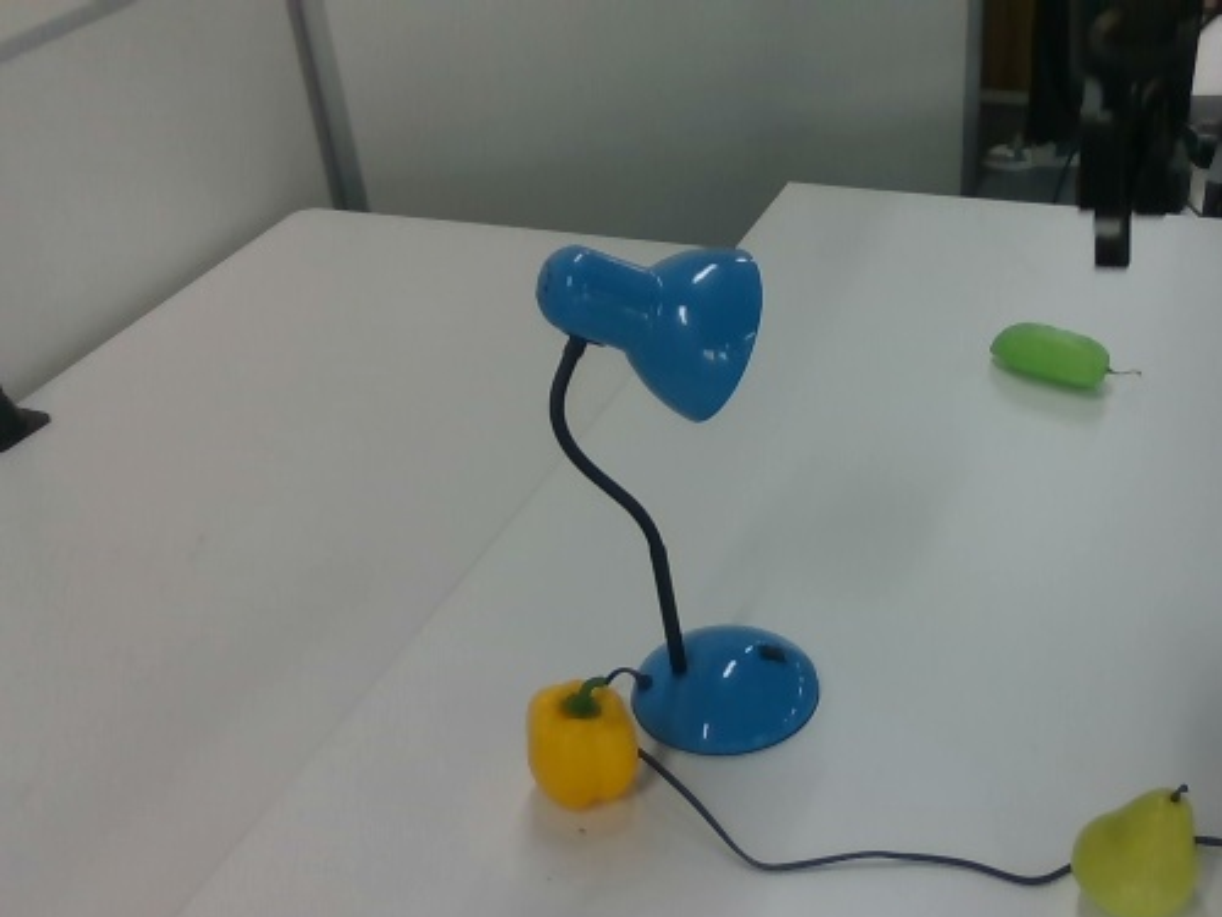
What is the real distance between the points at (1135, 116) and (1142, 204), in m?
0.115
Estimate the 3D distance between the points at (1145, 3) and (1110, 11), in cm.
2.0
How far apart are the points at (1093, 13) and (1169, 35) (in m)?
0.047
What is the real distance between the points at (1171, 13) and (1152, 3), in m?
0.015
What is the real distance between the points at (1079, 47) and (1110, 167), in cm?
7.9
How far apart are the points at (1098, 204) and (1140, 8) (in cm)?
11.2
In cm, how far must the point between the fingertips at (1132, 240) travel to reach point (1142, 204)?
4.5
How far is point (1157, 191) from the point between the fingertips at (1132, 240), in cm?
4.7
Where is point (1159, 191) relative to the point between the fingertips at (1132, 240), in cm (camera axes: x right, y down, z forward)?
2.2, -3.7, 1.9
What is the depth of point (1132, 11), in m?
0.872
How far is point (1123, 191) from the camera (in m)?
0.904
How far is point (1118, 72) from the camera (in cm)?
89.3
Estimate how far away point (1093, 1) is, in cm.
88.9
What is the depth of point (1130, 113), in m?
0.902
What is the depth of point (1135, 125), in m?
0.911
